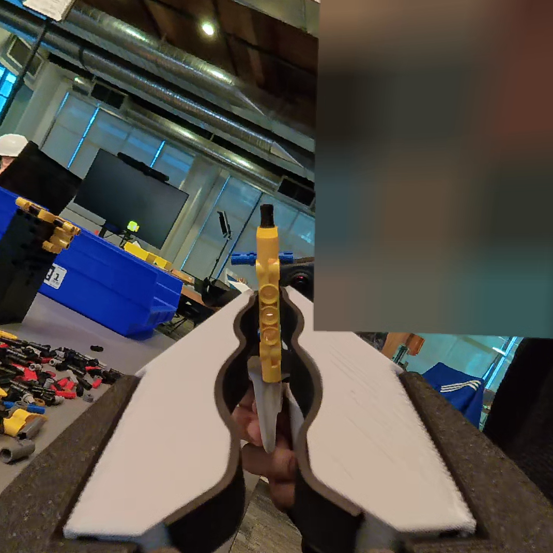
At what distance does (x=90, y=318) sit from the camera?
58.0 centimetres

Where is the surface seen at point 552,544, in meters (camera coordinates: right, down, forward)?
(0.041, 0.041, 0.057)

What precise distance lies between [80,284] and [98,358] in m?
0.188

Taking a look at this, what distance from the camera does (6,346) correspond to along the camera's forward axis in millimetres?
326

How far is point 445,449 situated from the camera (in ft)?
0.240

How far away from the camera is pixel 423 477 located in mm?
67

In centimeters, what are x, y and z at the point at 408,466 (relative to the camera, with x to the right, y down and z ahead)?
(2.4, 3.4, 6.9)

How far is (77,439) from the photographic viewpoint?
7.4 centimetres

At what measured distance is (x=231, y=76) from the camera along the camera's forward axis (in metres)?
5.049

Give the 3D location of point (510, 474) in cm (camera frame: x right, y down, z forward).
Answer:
(4.1, 3.5, 6.8)

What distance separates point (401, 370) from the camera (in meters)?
0.094

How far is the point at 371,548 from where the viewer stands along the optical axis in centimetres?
6.0

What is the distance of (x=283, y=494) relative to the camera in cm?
23.3
